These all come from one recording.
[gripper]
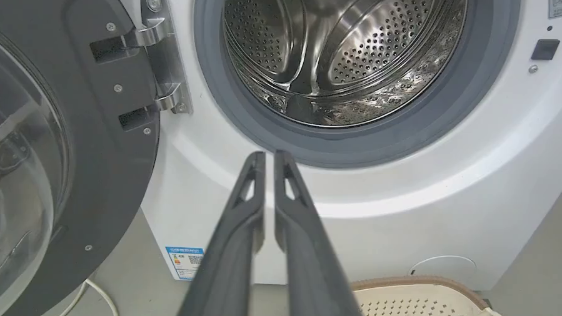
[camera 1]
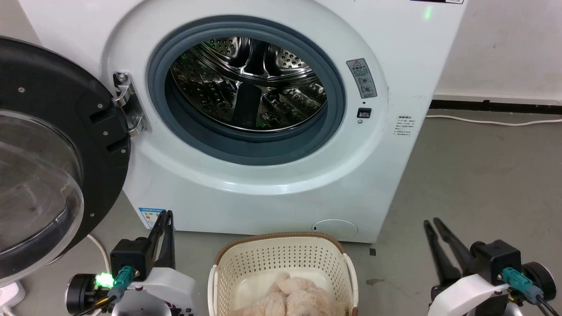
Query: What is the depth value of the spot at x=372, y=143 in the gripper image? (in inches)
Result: 16.6 inches.
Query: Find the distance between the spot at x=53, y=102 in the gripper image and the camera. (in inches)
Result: 10.3 inches.
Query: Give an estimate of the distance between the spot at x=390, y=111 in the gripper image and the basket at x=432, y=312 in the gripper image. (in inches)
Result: 13.0 inches.
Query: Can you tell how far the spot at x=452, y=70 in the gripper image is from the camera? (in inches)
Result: 14.9 inches.
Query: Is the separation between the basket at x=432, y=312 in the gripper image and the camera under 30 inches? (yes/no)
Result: Yes.
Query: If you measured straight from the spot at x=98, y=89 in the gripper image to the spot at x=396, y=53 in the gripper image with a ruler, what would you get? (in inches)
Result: 24.7 inches.
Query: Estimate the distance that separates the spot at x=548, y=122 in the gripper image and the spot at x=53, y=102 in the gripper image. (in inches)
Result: 20.2 inches.
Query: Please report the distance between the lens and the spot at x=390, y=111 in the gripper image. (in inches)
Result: 18.1 inches.
